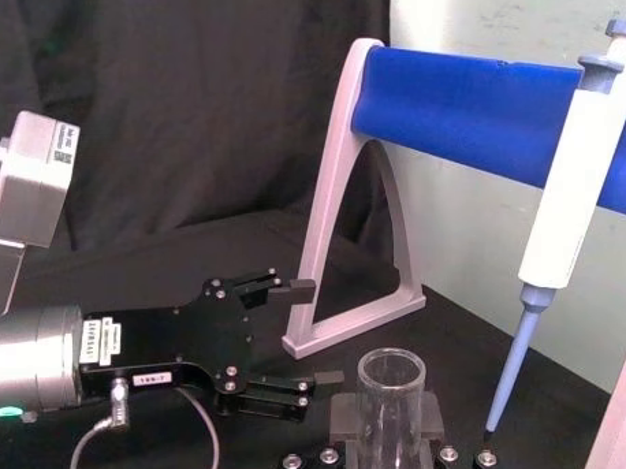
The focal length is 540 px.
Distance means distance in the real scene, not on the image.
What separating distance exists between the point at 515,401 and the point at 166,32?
567 millimetres

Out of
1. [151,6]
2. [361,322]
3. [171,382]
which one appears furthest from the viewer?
[151,6]

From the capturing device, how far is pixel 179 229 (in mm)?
762

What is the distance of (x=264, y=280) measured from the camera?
0.38m

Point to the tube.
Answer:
(388, 417)

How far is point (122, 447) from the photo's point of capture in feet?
1.31

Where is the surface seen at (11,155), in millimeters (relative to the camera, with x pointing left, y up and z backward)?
(113, 30, -208)

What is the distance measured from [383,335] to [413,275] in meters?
0.07

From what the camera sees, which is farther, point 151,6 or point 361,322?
point 151,6

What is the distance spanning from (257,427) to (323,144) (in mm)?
514

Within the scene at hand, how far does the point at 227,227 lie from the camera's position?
2.516 feet

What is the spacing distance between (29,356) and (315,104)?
1.958 feet

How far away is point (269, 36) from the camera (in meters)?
0.73

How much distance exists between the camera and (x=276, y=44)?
2.432ft

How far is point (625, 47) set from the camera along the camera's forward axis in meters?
0.25

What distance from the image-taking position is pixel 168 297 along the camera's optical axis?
606mm

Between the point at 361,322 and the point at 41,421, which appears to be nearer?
the point at 41,421

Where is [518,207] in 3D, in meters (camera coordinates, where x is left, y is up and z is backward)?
(-0.329, 0.044, -0.843)
